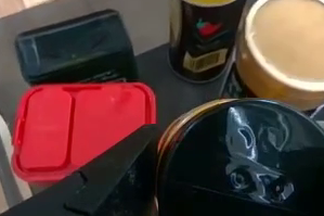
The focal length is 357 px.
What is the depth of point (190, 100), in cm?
26.8
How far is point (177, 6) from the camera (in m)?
0.207
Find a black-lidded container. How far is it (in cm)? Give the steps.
Location: (75, 47)
Endpoints: (19, 67), (131, 42)
Size in pixels = √((131 − 19)² + (67 − 42)²) = 115 px
Actual size ≈ 5.7 cm
Depth = focal length × actual size / size in pixels = 357 × 5.7 / 115 = 17.7 cm
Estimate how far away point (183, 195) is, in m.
0.082
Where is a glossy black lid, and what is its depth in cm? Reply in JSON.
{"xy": [248, 174], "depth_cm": 8.4}
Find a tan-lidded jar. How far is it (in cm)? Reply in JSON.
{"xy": [299, 47], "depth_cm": 16.6}
